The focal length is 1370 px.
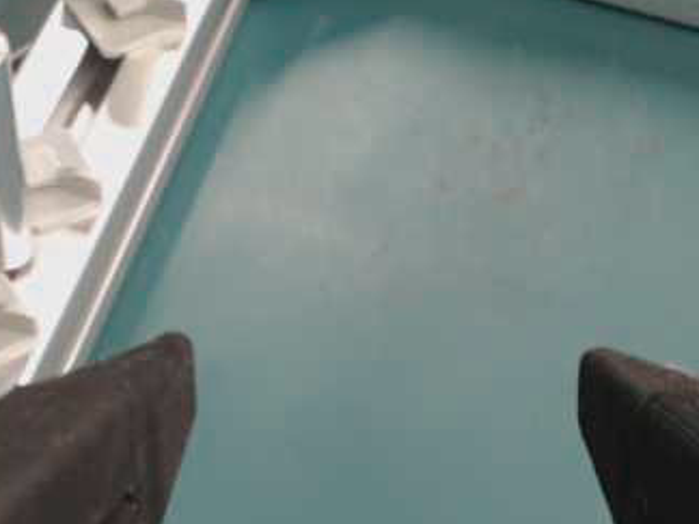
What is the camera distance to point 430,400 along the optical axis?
273 millimetres

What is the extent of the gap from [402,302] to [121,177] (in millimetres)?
64

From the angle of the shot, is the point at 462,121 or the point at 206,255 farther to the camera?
the point at 462,121

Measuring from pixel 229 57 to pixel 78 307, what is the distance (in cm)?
9.0

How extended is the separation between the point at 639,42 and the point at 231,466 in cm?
15.6

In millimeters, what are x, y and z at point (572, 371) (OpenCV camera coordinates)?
(46, 23, 281)

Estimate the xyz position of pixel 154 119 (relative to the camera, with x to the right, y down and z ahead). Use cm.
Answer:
(-3.8, -2.8, 27.1)

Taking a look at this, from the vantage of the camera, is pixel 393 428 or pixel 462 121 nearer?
pixel 393 428

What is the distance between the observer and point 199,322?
27.8cm

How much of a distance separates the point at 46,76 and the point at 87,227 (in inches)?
1.44

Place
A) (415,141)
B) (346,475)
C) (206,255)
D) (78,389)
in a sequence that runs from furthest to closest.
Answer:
(415,141) > (206,255) > (346,475) > (78,389)

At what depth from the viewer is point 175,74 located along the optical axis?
280mm

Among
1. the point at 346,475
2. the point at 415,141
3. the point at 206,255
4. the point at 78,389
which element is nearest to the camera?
the point at 78,389

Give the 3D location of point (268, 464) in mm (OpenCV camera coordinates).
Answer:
(-15, 39, 261)

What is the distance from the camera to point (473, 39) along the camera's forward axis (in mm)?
335

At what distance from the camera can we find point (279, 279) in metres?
0.286

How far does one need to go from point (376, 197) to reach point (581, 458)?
74 millimetres

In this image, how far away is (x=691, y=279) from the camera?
11.76 inches

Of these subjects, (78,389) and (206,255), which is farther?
(206,255)

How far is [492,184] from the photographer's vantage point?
1.012 ft

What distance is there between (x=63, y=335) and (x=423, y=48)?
0.412ft

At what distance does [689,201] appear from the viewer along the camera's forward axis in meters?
0.312

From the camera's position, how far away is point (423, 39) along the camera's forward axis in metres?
0.333
